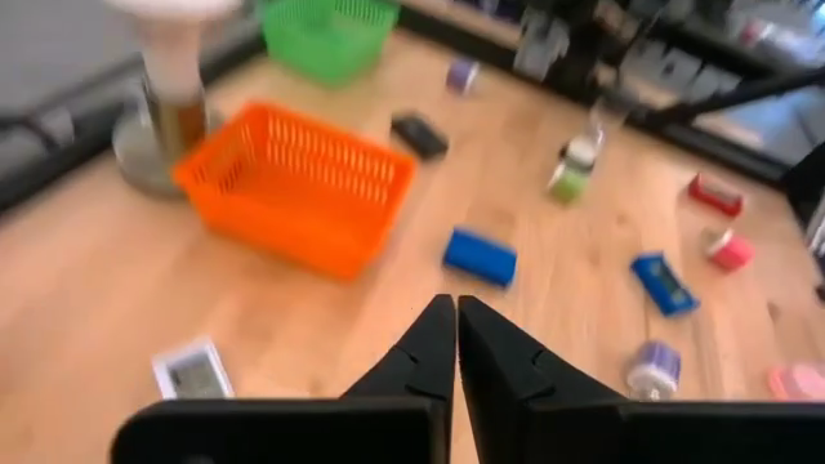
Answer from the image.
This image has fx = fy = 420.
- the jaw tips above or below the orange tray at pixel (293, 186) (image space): Below
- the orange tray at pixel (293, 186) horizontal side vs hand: Left
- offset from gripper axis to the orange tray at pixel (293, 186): 4.7 inches left, then 1.1 inches down
